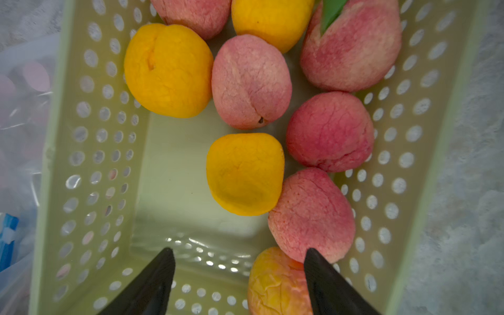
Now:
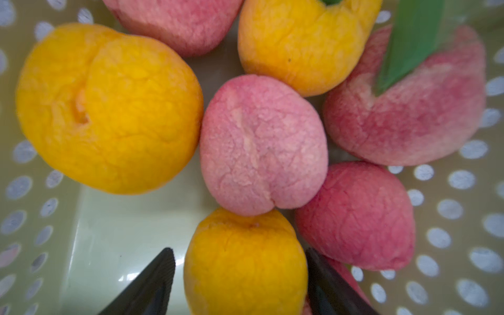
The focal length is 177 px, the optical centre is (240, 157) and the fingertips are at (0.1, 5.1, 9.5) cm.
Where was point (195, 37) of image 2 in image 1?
[206, 23]
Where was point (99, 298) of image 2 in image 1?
[159, 209]
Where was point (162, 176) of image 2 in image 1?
[189, 98]
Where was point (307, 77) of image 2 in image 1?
[272, 31]
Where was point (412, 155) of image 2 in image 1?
[351, 70]
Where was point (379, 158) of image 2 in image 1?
[333, 80]
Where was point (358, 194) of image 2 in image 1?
[317, 104]
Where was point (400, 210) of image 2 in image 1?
[346, 109]
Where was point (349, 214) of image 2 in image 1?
[310, 117]
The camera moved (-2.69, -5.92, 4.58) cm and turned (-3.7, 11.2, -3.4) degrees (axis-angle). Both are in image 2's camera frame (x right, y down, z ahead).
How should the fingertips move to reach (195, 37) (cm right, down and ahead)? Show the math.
Same point in image 1: (206, 23)
Lens distortion: small, but non-square pixels can throw off triangulation
Depth ≈ 7.8 cm
Right of the camera ≈ -2.0 cm
Down from the camera ≈ -5.0 cm
Offset = (right, down, depth) − fingertips = (-2.0, -5.0, 7.8) − (0.1, 5.1, 9.5) = (-2.1, -10.1, -1.7) cm
Would the fingertips close on that exact spot? no
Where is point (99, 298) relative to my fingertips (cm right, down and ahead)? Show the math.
Same point in image 1: (159, 209)
Lens distortion: small
Corrected for the turn = (159, 209) rotated by (3.7, -11.2, 3.4) degrees = (111, 196)
Parallax in y = 196 − 298 = -102 px
Pixels from centre = 196 − 157 = 39 px
Depth = (focal length × move down − pixels from centre × move ahead) / parallax = (177 × (-5.92) − 39 × 4.58) / (-102) = (-1047.84 − 178.62) / (-102) = -1226.46 / (-102) = 12.0 cm
Right of the camera ≈ -9.5 cm
Down from the camera ≈ 8.9 cm
Offset = (right, down, depth) − fingertips = (-9.5, 8.9, 12.0) − (0.1, 5.1, 9.5) = (-9.6, 3.8, 2.5) cm
Would the fingertips close on that exact spot? no
